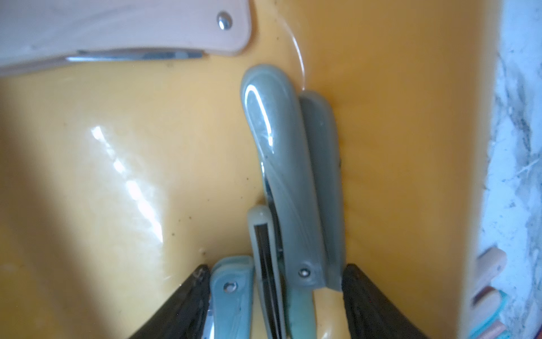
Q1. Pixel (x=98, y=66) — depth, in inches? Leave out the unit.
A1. 2.8

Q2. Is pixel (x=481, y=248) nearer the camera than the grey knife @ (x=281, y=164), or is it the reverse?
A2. grey knife @ (x=281, y=164)

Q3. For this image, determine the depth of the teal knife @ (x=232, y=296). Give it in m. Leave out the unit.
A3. 0.089

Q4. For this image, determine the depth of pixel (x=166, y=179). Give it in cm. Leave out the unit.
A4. 8.5

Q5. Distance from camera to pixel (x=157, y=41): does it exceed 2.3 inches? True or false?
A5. true

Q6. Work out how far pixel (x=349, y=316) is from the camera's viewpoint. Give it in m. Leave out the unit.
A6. 0.090

